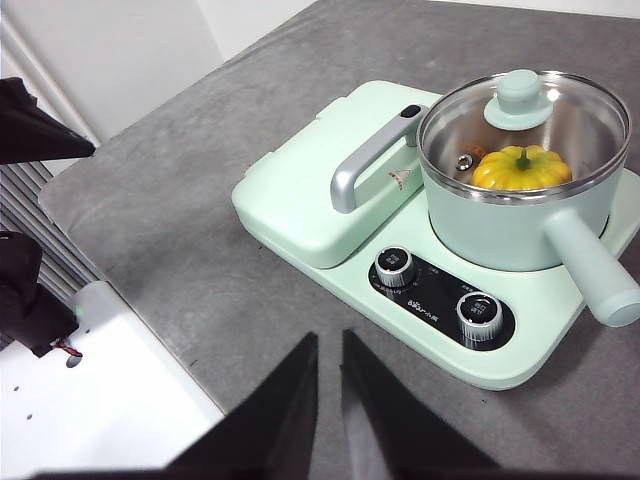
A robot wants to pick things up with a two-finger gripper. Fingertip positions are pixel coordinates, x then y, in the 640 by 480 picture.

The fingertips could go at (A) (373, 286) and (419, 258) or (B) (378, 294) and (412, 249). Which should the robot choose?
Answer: A

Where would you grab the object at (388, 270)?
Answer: [[390, 244], [403, 301]]

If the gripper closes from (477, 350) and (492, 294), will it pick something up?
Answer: Yes

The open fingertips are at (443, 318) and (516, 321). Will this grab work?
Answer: Yes

